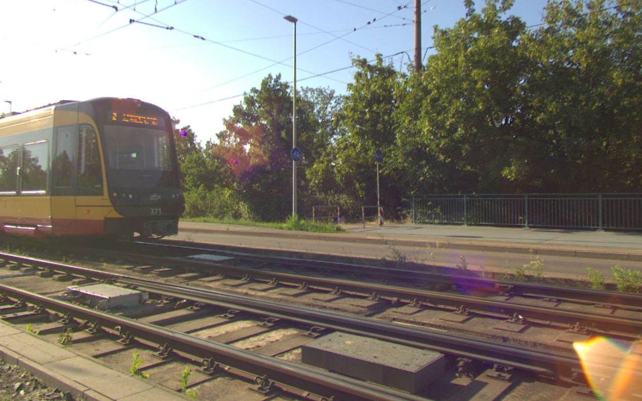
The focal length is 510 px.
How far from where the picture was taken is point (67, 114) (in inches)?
432

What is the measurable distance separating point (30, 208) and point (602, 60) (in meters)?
18.5

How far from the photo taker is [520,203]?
2145 centimetres

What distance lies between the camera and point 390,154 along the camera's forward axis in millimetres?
24439

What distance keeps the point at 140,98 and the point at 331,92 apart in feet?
147

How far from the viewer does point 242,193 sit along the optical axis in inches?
1277

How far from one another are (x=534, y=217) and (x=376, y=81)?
1045 centimetres

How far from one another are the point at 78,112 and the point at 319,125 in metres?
24.6

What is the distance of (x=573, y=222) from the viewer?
21.4 metres

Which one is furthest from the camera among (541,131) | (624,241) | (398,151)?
(398,151)

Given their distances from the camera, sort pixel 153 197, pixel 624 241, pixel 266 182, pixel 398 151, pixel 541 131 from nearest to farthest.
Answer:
pixel 153 197
pixel 624 241
pixel 541 131
pixel 398 151
pixel 266 182

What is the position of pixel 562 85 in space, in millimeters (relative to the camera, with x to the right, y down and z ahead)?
(10051, -4681, 21806)

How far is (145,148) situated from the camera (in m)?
13.2

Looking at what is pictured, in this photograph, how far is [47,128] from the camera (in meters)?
11.5

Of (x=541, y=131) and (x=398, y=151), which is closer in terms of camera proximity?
(x=541, y=131)

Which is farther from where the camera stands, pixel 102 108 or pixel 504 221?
pixel 504 221

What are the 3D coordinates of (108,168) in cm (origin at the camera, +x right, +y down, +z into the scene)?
(-464, -68, 1075)

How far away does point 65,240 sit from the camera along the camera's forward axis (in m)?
11.9

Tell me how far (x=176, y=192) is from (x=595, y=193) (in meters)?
16.2

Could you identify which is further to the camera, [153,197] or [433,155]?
[433,155]

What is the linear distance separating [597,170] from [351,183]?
448 inches

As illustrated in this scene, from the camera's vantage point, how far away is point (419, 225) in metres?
23.0

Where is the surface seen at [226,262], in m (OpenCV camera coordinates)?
(-1.85, 1.17, 9.71)
